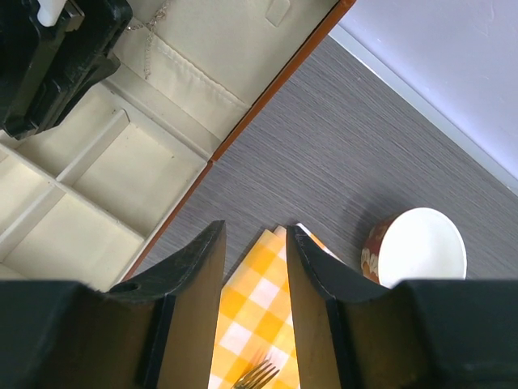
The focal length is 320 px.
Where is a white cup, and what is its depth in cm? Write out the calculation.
Pixel: (417, 247)
Edge pixels: (361, 253), (462, 240)
Apparent size = √((462 - 361)² + (253 - 240)²) = 102 px
Real size ≈ 11.2 cm
Depth = focal length × real size / apparent size = 320 × 11.2 / 102 = 35.1 cm
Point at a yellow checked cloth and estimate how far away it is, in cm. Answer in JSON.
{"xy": [267, 308], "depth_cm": 32.7}
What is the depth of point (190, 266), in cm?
9.3
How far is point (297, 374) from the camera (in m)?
0.334
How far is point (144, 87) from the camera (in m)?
0.251
